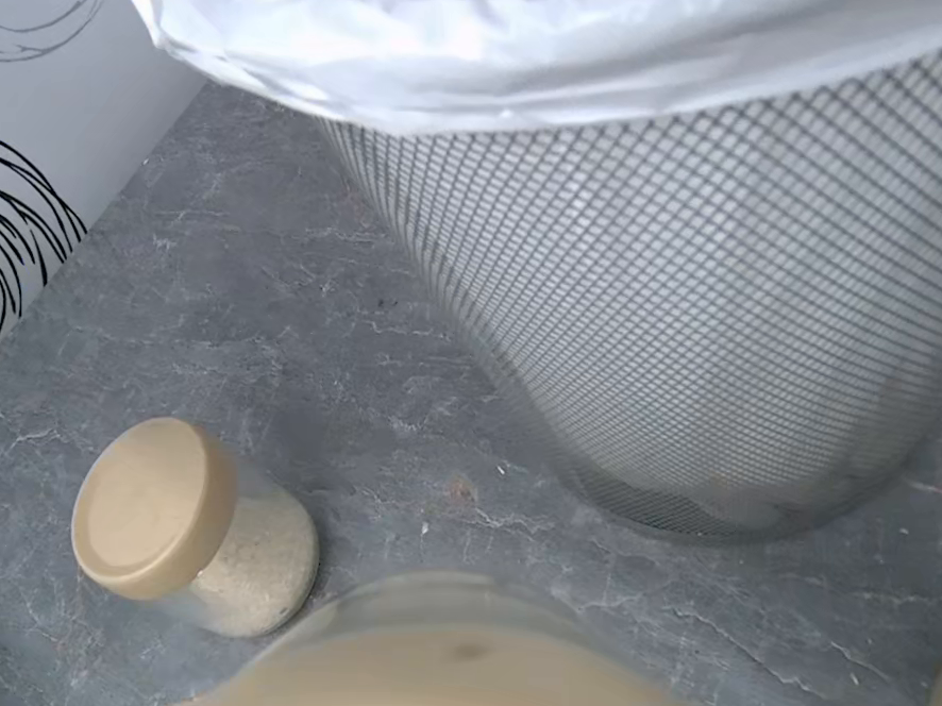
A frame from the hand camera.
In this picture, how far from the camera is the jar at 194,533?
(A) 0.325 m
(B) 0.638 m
(A) 0.325 m
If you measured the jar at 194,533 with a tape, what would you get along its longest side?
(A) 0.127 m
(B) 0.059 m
(A) 0.127 m
